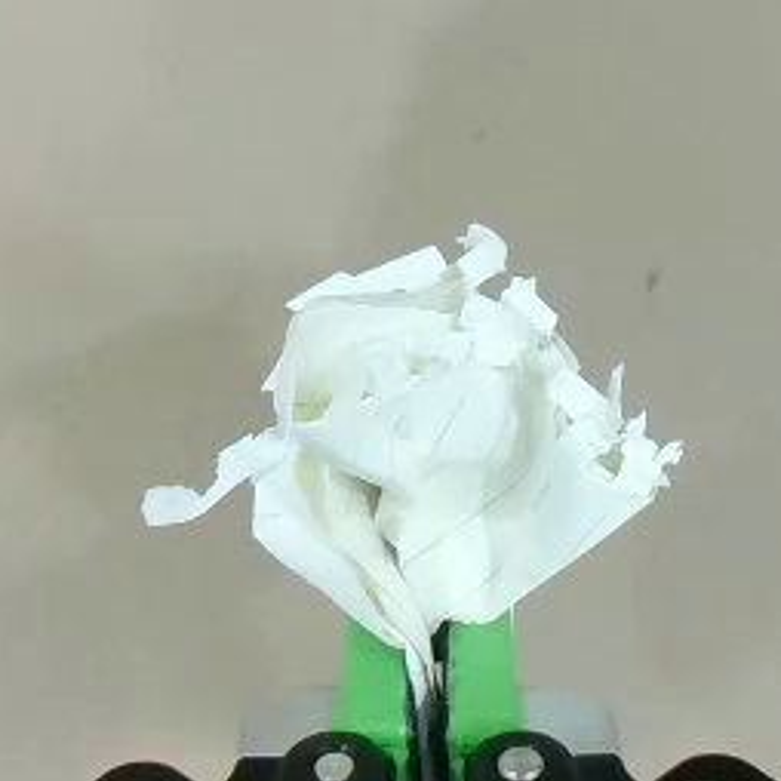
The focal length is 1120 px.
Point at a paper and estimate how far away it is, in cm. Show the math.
Position in the image: (438, 465)
Edges: (289, 565), (556, 323)
Apparent size = sqrt((556 - 289)^2 + (565 - 323)^2) = 360 px
Physical size ≈ 4.2 cm
Distance from the camera = focal length * physical size / apparent size = 1120 * 4.2 / 360 = 13.1 cm
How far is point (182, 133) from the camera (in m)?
0.201
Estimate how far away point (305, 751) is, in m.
0.104
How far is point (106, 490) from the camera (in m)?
0.235
